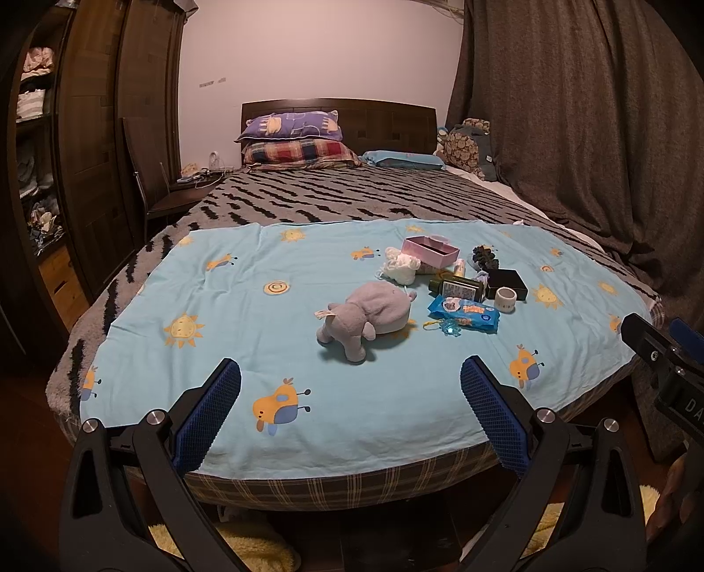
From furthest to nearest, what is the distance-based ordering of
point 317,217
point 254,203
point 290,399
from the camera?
point 254,203 → point 317,217 → point 290,399

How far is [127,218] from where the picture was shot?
3.443 feet

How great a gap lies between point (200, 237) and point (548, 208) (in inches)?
56.72

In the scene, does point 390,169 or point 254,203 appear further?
point 390,169

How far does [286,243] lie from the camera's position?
55.2cm

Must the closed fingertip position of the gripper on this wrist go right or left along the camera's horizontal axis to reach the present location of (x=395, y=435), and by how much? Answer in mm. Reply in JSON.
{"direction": "right", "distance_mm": 42}

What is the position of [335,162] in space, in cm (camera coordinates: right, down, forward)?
(-9.6, -70.1, 146.5)

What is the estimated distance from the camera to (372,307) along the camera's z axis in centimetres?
29.3

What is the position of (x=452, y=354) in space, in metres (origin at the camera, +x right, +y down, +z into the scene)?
(0.118, 0.084, 0.297)

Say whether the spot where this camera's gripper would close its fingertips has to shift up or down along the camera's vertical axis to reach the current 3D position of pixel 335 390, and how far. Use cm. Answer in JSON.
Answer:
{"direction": "down", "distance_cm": 7.3}

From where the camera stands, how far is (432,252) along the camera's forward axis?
1.303ft

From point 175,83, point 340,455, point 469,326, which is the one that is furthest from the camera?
point 175,83

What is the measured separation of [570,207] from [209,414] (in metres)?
1.444

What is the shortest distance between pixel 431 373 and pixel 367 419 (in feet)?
0.292

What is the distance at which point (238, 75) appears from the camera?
140.2 centimetres

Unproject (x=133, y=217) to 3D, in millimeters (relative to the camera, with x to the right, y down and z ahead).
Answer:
(-1192, -361, 1088)

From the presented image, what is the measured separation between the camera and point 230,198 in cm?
93.1

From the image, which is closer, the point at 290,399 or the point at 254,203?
the point at 290,399

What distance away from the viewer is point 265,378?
0.264m

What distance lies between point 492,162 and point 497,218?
3.307ft

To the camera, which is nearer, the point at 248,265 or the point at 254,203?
the point at 248,265

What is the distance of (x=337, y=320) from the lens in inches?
10.83

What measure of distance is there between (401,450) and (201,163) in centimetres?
216.1

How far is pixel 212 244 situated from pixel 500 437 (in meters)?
0.604

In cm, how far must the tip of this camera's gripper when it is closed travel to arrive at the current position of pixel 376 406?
14.5

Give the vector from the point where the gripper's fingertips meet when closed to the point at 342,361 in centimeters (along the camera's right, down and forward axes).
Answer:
(-1.0, 5.2, 15.8)

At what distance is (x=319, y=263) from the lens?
0.483 metres
